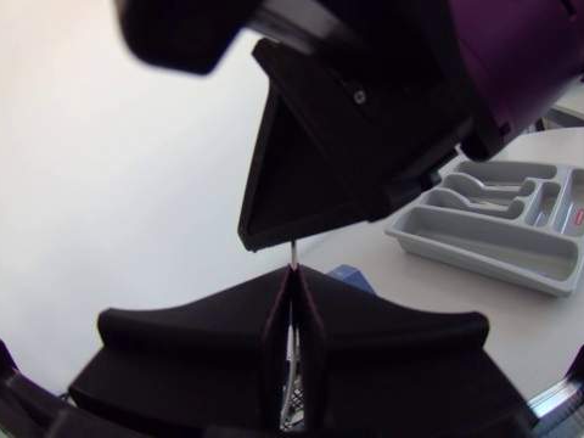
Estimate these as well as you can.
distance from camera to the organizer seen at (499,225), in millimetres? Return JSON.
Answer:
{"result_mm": 330}
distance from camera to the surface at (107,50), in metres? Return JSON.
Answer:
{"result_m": 0.503}
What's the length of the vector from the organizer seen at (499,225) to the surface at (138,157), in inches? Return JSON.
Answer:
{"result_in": 29.3}
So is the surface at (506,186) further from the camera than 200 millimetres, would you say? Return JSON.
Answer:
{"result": true}
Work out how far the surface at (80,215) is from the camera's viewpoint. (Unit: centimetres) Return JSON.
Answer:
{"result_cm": 54.4}
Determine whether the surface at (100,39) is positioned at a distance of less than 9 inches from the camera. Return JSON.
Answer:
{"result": false}
